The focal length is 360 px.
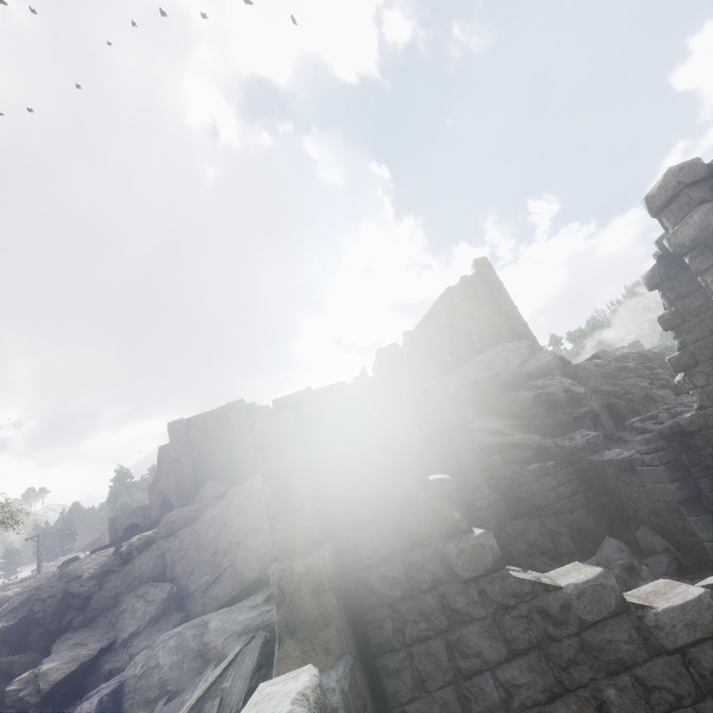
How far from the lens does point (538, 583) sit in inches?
176

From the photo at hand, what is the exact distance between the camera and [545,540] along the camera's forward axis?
1210cm

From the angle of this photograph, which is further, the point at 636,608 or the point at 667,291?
the point at 667,291

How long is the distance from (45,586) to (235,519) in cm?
1556

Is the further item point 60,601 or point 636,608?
point 60,601

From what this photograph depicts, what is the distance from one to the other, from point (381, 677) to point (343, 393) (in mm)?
3507

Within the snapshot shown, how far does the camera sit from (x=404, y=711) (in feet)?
13.4

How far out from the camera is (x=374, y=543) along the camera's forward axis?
4.73 meters

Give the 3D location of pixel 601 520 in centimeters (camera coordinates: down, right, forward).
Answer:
(615, 915, 1334)

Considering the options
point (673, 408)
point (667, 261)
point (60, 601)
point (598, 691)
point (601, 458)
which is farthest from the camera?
point (60, 601)

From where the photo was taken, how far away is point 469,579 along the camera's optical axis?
451 centimetres

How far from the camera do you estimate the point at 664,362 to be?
89.4 ft

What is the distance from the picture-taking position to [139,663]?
12.4 m

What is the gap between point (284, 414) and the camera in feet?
17.3

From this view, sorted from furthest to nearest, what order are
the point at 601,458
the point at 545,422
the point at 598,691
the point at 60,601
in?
the point at 60,601
the point at 545,422
the point at 601,458
the point at 598,691

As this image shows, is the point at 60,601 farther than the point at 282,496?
Yes

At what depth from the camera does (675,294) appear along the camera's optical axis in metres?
8.20

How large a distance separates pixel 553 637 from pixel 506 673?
70 centimetres

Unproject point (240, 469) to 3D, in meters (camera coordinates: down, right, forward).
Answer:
(8.34, -8.59, 26.30)

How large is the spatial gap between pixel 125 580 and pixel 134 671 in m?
9.96

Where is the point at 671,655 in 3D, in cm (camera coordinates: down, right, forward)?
(348, 366, 415)

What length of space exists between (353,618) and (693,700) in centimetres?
389

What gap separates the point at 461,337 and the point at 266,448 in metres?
28.0
